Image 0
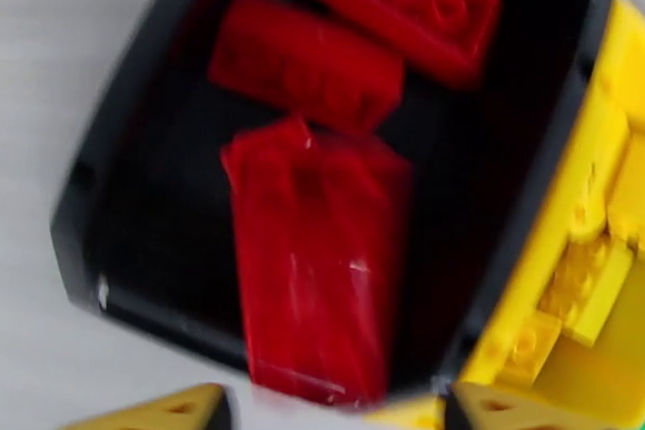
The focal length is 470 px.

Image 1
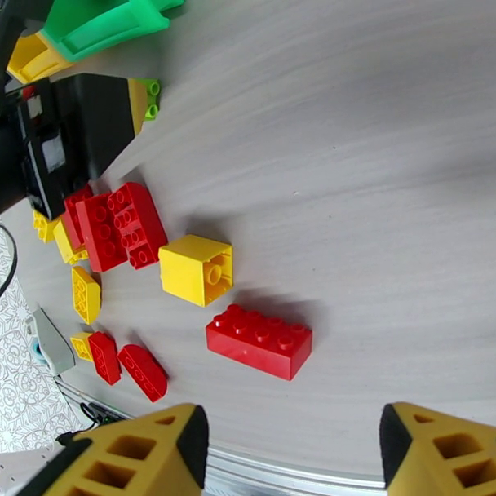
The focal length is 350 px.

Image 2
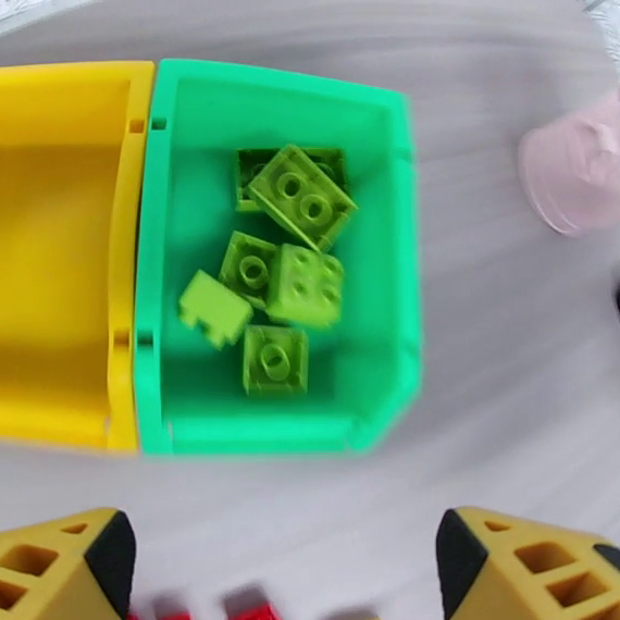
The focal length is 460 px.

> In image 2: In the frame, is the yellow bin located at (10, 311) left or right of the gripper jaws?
left
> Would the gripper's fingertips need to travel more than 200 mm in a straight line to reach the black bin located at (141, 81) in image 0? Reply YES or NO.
NO
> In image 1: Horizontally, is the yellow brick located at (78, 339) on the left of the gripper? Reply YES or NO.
YES
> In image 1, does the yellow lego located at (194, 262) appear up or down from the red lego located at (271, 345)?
up
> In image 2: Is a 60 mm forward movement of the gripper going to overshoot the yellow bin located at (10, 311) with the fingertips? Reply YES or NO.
NO
